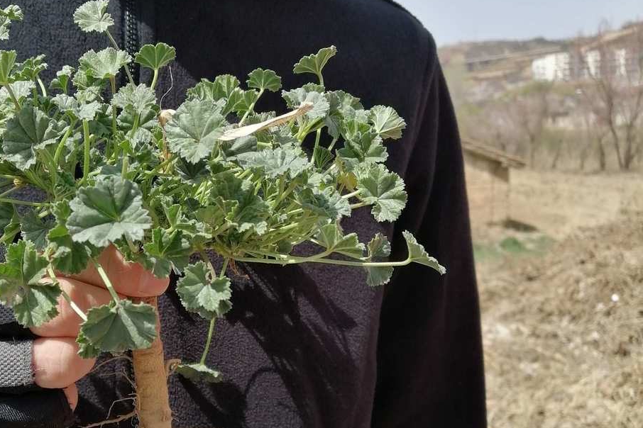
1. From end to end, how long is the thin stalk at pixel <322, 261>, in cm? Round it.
About 9 centimeters.
